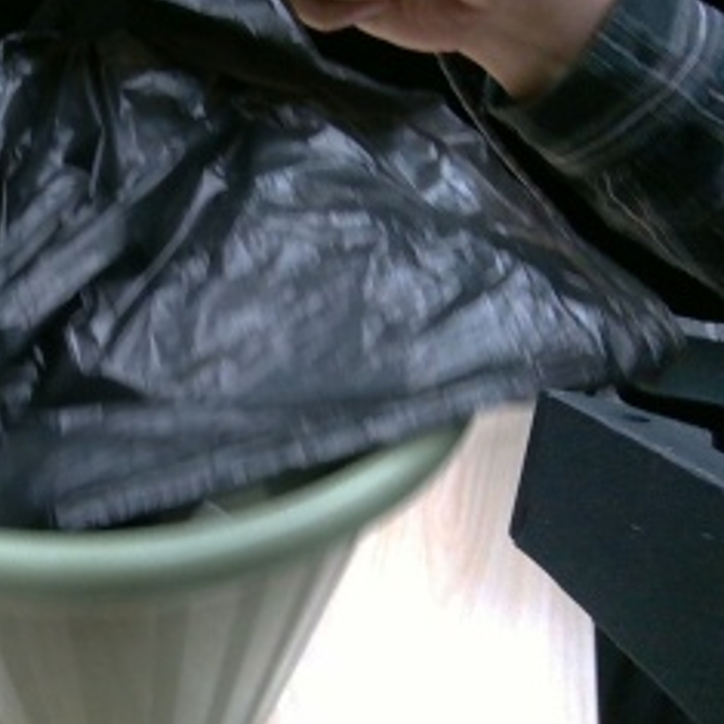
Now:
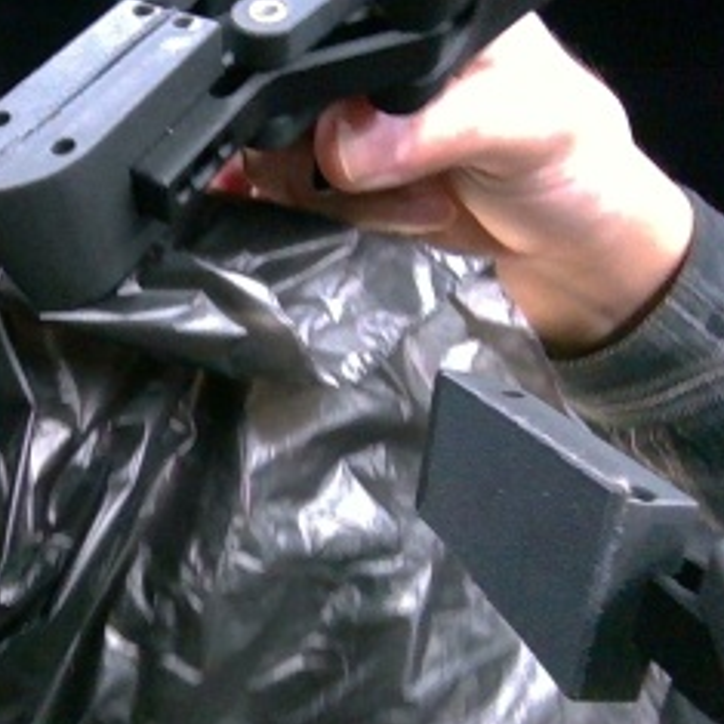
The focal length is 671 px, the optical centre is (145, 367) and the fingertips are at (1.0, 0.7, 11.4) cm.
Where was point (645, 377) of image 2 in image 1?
[596, 113]
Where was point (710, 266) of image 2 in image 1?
[634, 4]
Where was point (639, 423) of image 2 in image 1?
[606, 164]
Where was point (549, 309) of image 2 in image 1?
[518, 64]
